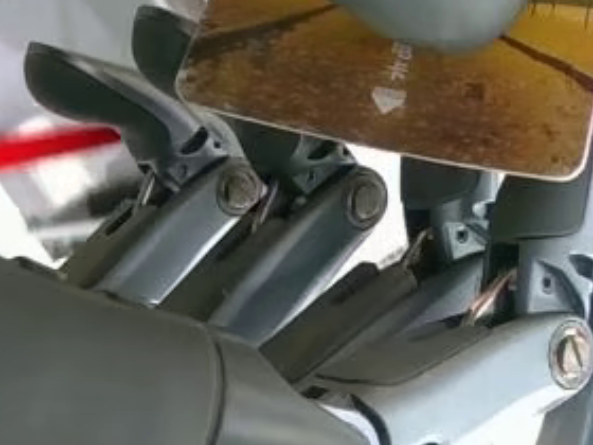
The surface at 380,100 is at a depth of 12.1 cm.
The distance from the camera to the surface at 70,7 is 146.0 cm.
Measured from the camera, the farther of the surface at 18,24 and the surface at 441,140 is the surface at 18,24.
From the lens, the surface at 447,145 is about 11.8 cm away.
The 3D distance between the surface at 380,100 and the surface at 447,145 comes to 1.1 cm.
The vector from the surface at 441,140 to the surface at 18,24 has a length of 146.3 cm.
